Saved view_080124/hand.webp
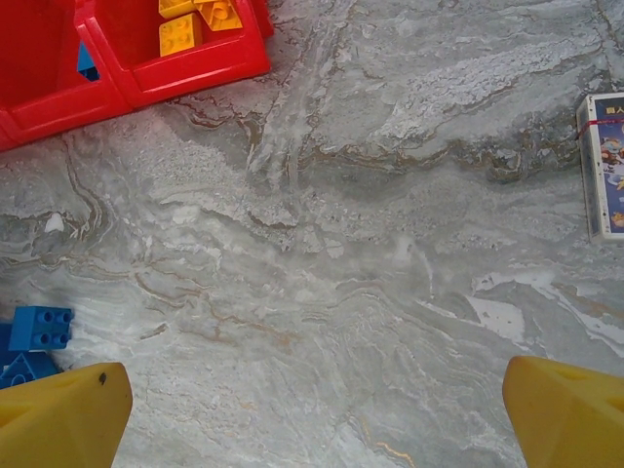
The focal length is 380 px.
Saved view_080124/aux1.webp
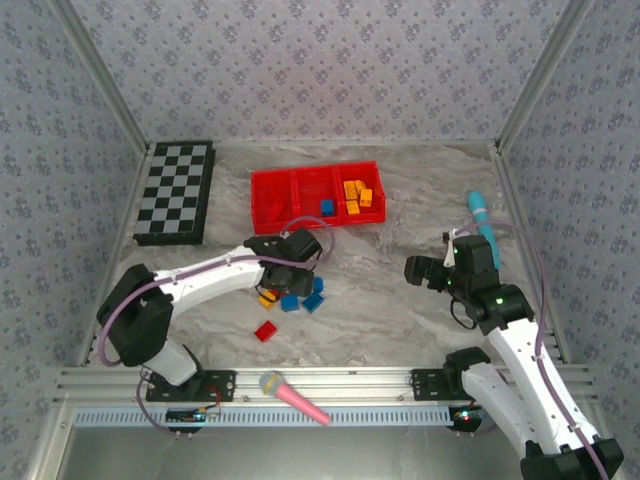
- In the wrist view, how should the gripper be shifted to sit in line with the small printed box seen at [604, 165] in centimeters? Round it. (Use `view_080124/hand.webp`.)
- right by 16cm and up by 2cm
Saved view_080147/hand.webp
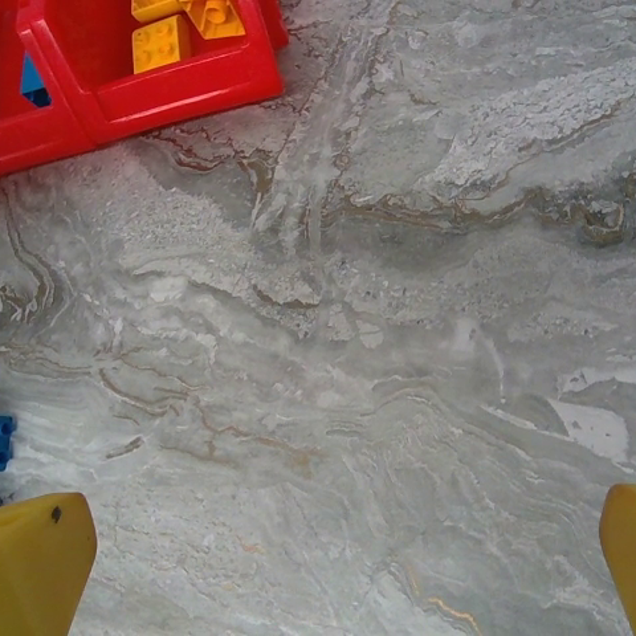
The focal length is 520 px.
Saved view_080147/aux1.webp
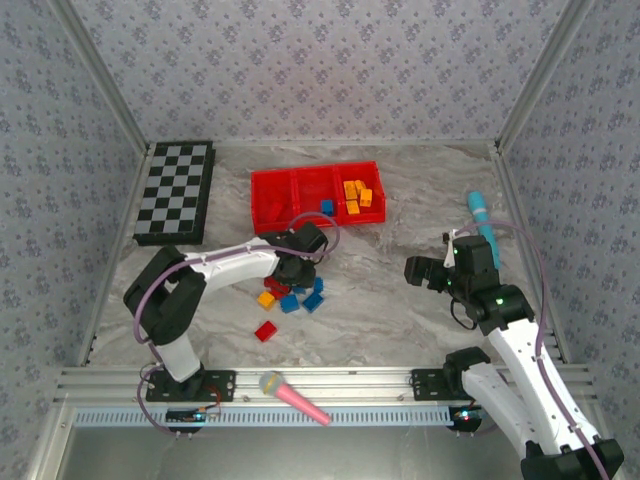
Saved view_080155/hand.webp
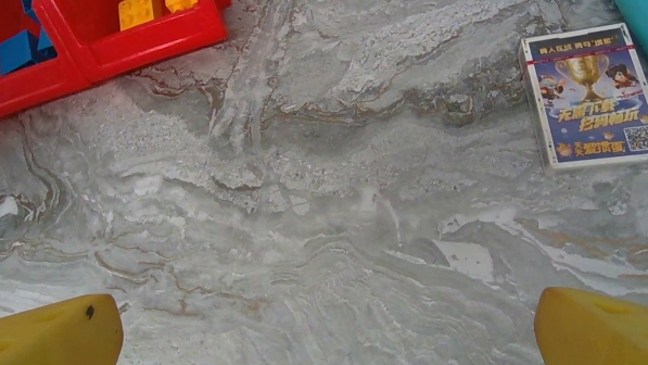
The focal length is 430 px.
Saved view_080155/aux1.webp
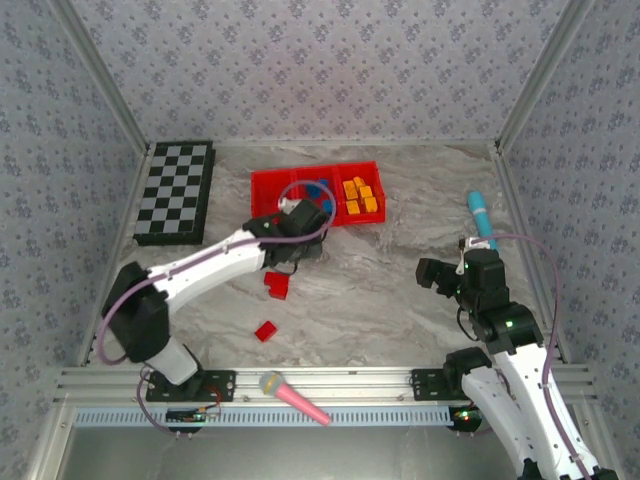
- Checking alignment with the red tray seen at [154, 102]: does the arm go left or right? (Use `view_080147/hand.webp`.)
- left
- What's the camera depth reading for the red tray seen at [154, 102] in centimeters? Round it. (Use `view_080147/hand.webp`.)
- 29cm
